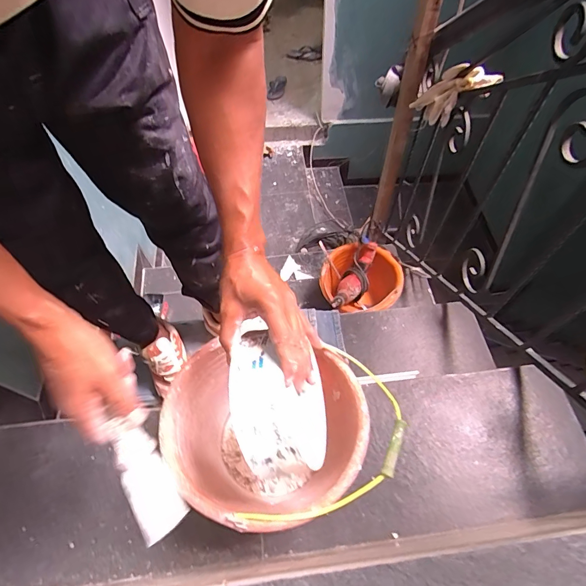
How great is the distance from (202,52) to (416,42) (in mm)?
891

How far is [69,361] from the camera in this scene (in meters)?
0.356

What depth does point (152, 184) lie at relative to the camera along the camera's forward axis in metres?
0.549

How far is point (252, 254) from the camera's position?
44.1 centimetres

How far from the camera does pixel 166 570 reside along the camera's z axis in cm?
59.7

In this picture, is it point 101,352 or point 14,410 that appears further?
point 14,410

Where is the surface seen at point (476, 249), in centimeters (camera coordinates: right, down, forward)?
(43.9, -10.5, 89.5)

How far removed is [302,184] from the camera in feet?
8.239

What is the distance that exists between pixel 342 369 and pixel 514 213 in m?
0.503

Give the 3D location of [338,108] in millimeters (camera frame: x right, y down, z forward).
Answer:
(310, -1255, 2539)

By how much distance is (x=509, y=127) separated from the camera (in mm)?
758

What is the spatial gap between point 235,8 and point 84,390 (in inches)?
14.54

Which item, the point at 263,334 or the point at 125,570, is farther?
the point at 125,570

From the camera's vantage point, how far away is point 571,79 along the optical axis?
58.6 centimetres

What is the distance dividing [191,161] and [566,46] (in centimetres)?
62.3

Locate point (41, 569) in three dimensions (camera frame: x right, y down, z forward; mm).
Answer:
(-409, 449, 608)

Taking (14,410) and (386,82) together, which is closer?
(14,410)

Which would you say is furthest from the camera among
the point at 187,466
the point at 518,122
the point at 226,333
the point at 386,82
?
the point at 386,82

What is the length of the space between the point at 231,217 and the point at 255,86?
13.9 centimetres

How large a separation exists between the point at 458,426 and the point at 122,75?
775 millimetres

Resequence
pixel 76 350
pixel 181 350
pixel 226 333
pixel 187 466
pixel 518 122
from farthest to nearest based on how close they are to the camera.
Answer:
pixel 181 350 → pixel 518 122 → pixel 187 466 → pixel 226 333 → pixel 76 350

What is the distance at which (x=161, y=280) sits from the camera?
1.662 m

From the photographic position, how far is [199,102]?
393mm
